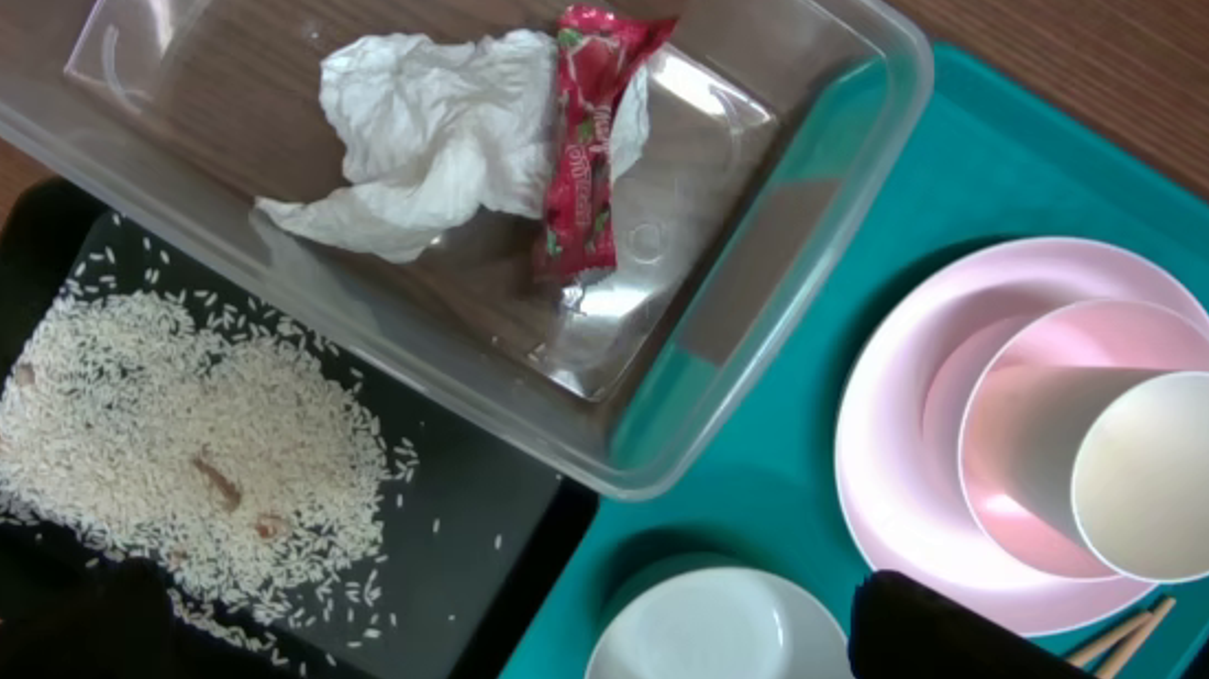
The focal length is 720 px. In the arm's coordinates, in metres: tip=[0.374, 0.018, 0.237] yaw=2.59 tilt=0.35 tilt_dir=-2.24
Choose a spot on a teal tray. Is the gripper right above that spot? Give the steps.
Teal tray: at (1007, 172)
Going straight down, the gripper lands at: (494, 398)
Gap right in the picture ≈ 0.239 m
Gap up in the picture ≈ 0.092 m
Picture right, in the arm's axes = (cos(yaw), sin(yaw)) = (cos(2.59), sin(2.59)) = (-0.852, 0.524)
Picture up, in the arm's axes = (-sin(yaw), cos(yaw)) = (-0.524, -0.852)
Move = gap right × picture right + gap up × picture up = 0.239 × (-0.852, 0.524) + 0.092 × (-0.524, -0.852) = (-0.252, 0.047) m
New position = tip + move = (0.374, 0.018) + (-0.252, 0.047) = (0.122, 0.065) m
Distance to move = √((-0.252)² + 0.047²) = 0.256 m
Lined up (within 0.02 m)? 0.256 ≥ 0.02, so no
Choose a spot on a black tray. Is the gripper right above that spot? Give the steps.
Black tray: at (484, 488)
Going straight down, the gripper lands at: (494, 398)
Gap right in the picture ≈ -0.003 m
Gap up in the picture ≈ -0.060 m
Picture right, in the arm's axes = (cos(yaw), sin(yaw)) = (cos(2.59), sin(2.59)) = (-0.852, 0.524)
Picture up, in the arm's axes = (-sin(yaw), cos(yaw)) = (-0.524, -0.852)
Move = gap right × picture right + gap up × picture up = -0.003 × (-0.852, 0.524) + (-0.060) × (-0.524, -0.852) = (0.034, 0.050) m
New position = tip + move = (0.374, 0.018) + (0.034, 0.050) = (0.408, 0.068) m
Distance to move = √(0.034² + 0.050²) = 0.060 m
Lined up (within 0.02 m)? 0.060 ≥ 0.02, so no
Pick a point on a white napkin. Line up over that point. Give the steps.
White napkin: at (440, 110)
Going straight down, the gripper lands at: (494, 398)
Gap right in the picture ≈ -0.021 m
Gap up in the picture ≈ 0.108 m
Picture right, in the arm's axes = (cos(yaw), sin(yaw)) = (cos(2.59), sin(2.59)) = (-0.852, 0.524)
Picture up, in the arm's axes = (-sin(yaw), cos(yaw)) = (-0.524, -0.852)
Move = gap right × picture right + gap up × picture up = -0.021 × (-0.852, 0.524) + 0.108 × (-0.524, -0.852) = (-0.039, -0.103) m
New position = tip + move = (0.374, 0.018) + (-0.039, -0.103) = (0.335, -0.085) m
Distance to move = √((-0.039)² + (-0.103)²) = 0.110 m
Lined up before the move (within 0.02 m)? 0.110 ≥ 0.02, so no
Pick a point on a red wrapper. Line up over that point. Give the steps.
Red wrapper: at (607, 45)
Going straight down, the gripper lands at: (494, 398)
Gap right in the picture ≈ 0.048 m
Gap up in the picture ≈ 0.138 m
Picture right, in the arm's axes = (cos(yaw), sin(yaw)) = (cos(2.59), sin(2.59)) = (-0.852, 0.524)
Picture up, in the arm's axes = (-sin(yaw), cos(yaw)) = (-0.524, -0.852)
Move = gap right × picture right + gap up × picture up = 0.048 × (-0.852, 0.524) + 0.138 × (-0.524, -0.852) = (-0.113, -0.092) m
New position = tip + move = (0.374, 0.018) + (-0.113, -0.092) = (0.261, -0.074) m
Distance to move = √((-0.113)² + (-0.092)²) = 0.146 m
Lined up before the move (within 0.02 m)? 0.146 ≥ 0.02, so no
